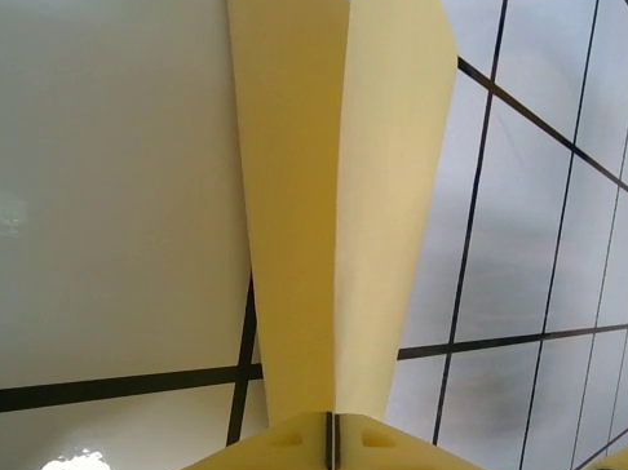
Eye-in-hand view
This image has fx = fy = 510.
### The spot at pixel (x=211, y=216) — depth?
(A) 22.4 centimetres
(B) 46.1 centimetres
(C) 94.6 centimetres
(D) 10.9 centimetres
(D) 10.9 centimetres

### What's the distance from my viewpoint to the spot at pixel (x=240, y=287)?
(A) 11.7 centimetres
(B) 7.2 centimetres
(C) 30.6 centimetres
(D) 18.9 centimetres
(A) 11.7 centimetres

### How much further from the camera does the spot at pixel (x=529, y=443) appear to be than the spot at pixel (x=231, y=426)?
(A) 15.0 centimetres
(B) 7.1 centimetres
(A) 15.0 centimetres

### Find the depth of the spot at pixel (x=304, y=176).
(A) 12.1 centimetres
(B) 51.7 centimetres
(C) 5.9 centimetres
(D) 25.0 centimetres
(A) 12.1 centimetres

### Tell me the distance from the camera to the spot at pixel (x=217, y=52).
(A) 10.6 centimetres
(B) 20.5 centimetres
(A) 10.6 centimetres

